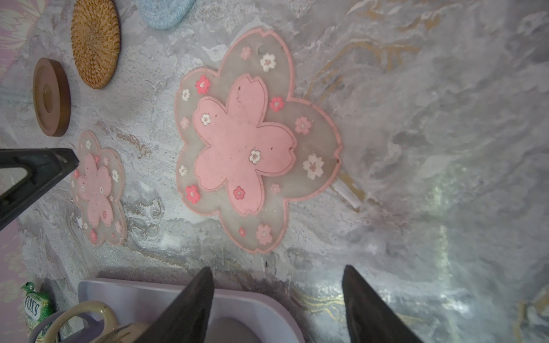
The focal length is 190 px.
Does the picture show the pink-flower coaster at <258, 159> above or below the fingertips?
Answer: The pink-flower coaster at <258, 159> appears above the fingertips in the picture.
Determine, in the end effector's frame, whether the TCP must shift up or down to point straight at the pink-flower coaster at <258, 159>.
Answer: In the gripper's frame, pointing straight at the pink-flower coaster at <258, 159> requires the gripper to move up.
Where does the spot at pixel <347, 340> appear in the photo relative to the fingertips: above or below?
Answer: In the photo, the spot at pixel <347, 340> is below the fingertips.
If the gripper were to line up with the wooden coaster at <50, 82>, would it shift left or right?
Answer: In the photo, the wooden coaster at <50, 82> is found to the left of the gripper.
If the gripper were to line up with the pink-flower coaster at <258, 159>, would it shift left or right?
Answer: In the photo, the pink-flower coaster at <258, 159> is found to the left of the gripper.
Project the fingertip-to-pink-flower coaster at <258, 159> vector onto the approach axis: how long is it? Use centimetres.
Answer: To be level with the pink-flower coaster at <258, 159>, the gripper must still advance 7.2 cm.
